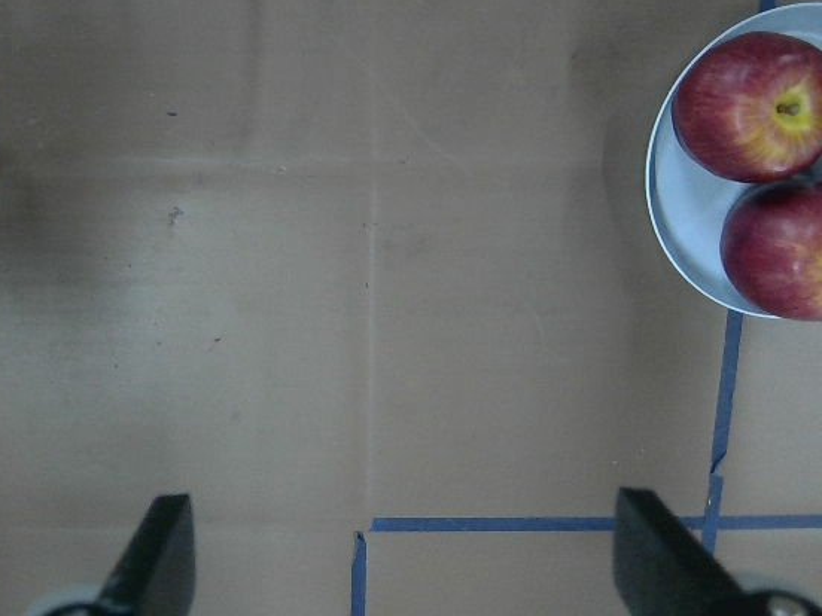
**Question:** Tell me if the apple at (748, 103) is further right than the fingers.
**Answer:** yes

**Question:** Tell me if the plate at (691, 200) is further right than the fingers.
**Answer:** yes

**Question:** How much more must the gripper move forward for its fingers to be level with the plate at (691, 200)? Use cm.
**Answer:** 26.2 cm

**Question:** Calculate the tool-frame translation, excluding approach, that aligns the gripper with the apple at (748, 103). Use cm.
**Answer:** right by 18.5 cm and up by 11.7 cm

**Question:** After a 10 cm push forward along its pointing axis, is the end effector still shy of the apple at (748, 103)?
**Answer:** yes

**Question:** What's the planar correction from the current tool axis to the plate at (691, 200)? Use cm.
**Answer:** right by 19.1 cm and up by 6.8 cm

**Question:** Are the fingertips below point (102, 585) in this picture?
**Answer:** no

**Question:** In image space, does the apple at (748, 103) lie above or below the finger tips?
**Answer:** above

